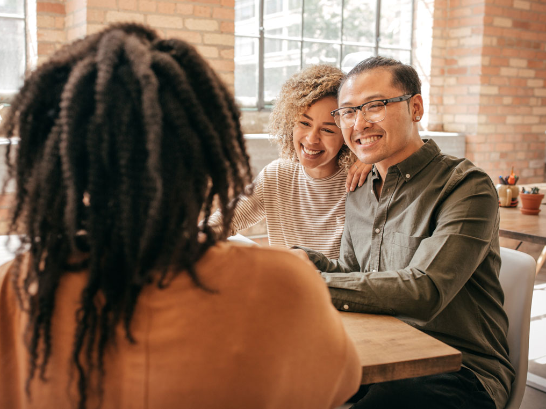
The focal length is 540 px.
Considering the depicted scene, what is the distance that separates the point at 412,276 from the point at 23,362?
90 centimetres

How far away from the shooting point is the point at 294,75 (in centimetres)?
208

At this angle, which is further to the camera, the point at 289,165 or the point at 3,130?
the point at 289,165

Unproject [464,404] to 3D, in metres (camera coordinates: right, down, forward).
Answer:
(0.47, 0.50, 1.35)

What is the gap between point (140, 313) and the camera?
69 centimetres

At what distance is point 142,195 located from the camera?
670mm

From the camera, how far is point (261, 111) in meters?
4.10

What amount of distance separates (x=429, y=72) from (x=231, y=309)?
447 centimetres

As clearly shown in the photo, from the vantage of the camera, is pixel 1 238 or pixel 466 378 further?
pixel 1 238

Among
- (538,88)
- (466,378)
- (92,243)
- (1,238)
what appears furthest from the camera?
(538,88)

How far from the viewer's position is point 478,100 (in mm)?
4521

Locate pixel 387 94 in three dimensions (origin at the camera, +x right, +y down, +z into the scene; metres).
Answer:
(0.34, -0.33, 1.64)

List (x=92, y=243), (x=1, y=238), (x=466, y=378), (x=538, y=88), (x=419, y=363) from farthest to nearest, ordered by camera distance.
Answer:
1. (x=538, y=88)
2. (x=1, y=238)
3. (x=466, y=378)
4. (x=419, y=363)
5. (x=92, y=243)

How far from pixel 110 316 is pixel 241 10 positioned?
143 inches

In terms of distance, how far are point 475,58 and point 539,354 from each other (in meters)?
2.60

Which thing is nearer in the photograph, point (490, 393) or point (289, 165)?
point (490, 393)

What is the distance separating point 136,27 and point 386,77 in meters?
1.03

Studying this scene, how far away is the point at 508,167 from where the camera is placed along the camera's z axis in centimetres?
473

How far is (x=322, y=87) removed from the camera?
6.35ft

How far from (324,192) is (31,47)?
225 centimetres

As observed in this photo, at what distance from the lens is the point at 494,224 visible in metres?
1.44

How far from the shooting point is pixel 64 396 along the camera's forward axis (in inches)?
27.8

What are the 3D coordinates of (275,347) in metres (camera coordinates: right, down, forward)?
(0.00, 0.19, 0.72)
